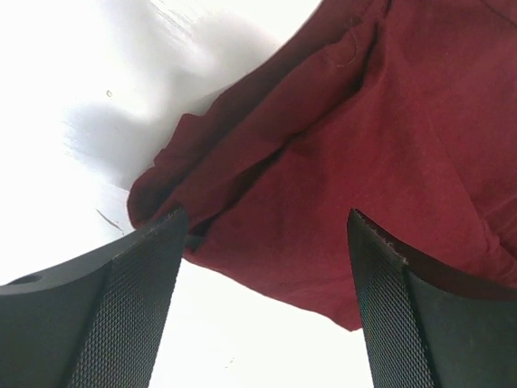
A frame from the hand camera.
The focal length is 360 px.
Q1. Is the gripper to the left of the maroon cloth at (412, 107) in the image? Yes or no?
A1. yes

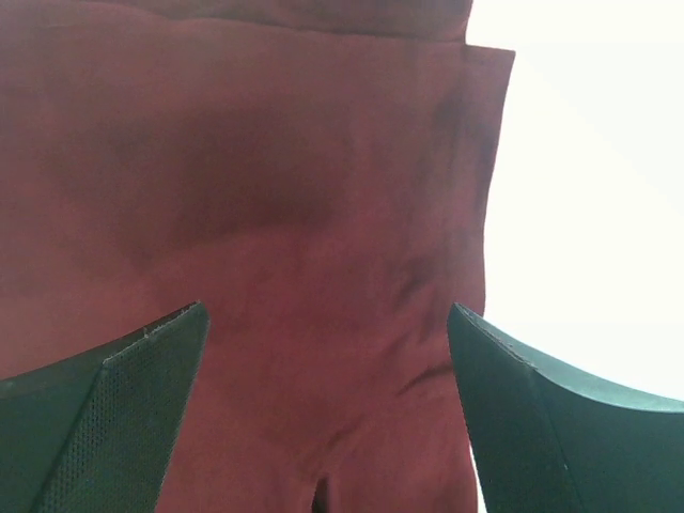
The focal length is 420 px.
Q2. Is the gripper to the left of the maroon cloth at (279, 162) in the image? Yes or no?
A2. no

